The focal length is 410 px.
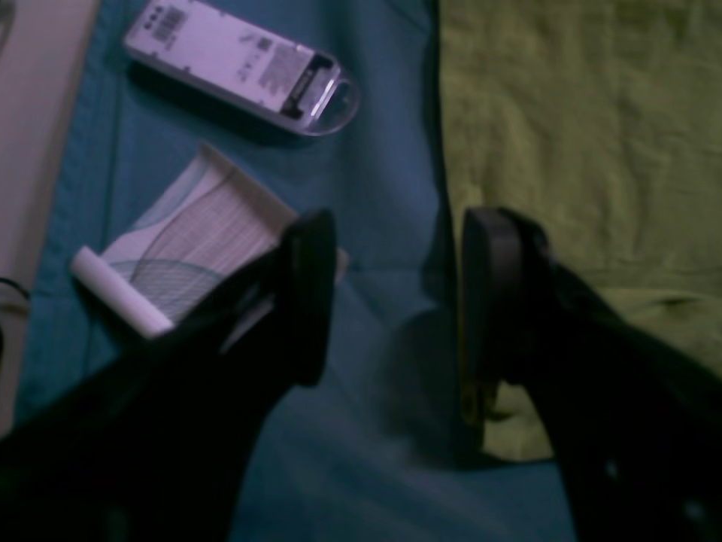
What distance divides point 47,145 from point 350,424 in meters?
0.263

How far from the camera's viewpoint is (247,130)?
26.2 centimetres

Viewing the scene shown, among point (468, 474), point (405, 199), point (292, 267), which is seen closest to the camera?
point (292, 267)

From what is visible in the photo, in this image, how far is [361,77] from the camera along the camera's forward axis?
0.844ft

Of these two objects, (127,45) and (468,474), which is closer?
(468,474)

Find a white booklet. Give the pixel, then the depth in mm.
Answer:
(186, 240), 249 mm

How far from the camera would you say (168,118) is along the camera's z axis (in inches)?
10.76

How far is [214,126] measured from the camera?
26.6 cm

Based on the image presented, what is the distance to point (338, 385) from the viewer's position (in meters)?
0.220

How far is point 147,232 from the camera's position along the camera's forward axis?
0.252 m

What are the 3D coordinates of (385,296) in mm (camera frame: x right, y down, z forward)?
(14, 14, 225)

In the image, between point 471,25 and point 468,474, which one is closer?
point 468,474

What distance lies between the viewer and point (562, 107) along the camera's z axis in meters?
0.229

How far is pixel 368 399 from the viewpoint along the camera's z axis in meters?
0.215

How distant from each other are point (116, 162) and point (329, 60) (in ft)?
0.468

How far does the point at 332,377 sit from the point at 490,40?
22.4cm

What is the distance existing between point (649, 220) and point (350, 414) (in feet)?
0.634

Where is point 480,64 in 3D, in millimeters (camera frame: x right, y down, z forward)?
(74, -127, 245)

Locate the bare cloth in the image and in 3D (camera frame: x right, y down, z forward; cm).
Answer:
[375, 150], at (1.0, -7.1, 24.4)
